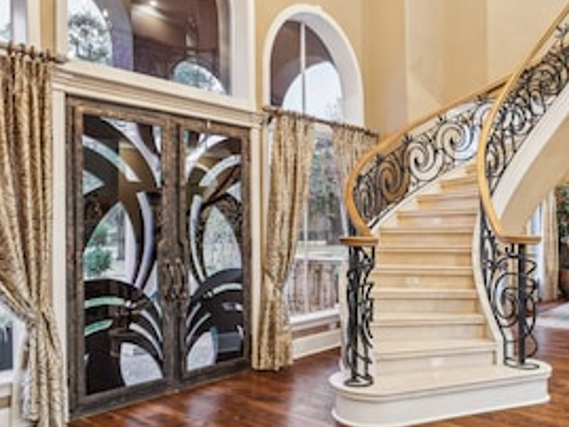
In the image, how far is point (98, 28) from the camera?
4.39 meters

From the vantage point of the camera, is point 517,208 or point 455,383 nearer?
point 455,383

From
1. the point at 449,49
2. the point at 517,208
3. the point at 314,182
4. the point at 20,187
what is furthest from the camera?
the point at 449,49

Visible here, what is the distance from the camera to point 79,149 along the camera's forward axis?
401cm

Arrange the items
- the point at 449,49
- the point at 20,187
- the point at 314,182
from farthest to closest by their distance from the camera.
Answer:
the point at 449,49 > the point at 314,182 > the point at 20,187

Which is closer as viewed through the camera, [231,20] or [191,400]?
[191,400]

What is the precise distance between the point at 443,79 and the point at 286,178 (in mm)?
3588

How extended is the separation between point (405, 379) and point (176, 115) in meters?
2.87

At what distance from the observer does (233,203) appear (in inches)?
205

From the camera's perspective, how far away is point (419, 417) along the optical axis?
3.74 m

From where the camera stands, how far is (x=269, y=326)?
526cm

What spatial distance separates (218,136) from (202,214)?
0.76 meters

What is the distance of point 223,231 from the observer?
5134 millimetres

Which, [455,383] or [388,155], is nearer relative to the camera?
[455,383]

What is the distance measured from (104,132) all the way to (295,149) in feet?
6.46

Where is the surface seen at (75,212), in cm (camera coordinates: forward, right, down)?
(401, -154, -1)

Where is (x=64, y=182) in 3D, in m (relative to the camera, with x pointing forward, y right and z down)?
(3.94, -1.60, -0.23)

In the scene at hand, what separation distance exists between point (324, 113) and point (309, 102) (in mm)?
329

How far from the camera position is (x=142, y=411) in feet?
13.7

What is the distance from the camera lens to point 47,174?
3.77 metres

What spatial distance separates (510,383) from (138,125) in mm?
3561

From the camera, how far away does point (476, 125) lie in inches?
263

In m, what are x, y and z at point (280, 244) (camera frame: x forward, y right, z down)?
(5.35, -0.03, 0.30)
